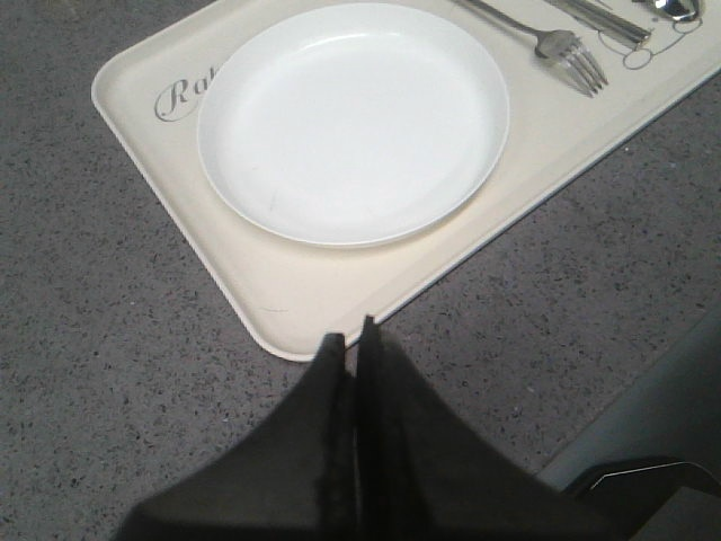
What's the distance from my viewpoint to the point at column 98, row 148? [centimetres] Reply in plain English.
Roughly 35.9 centimeters.

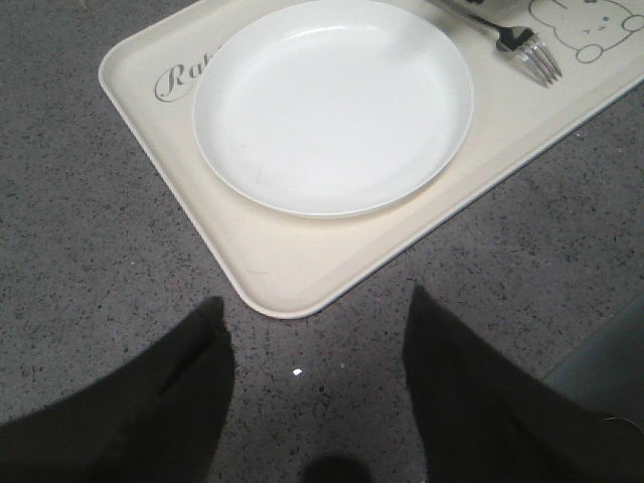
What's the distance from my viewpoint to the point at column 443, row 203? [centimetres] Reply in plain English.
Roughly 29.6 centimeters.

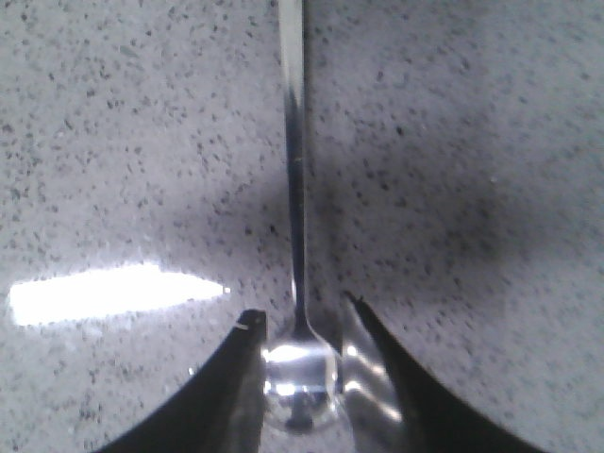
What's the distance from my viewpoint to the point at column 444, row 372? [centimetres] Reply in plain English.
Roughly 18.3 centimeters.

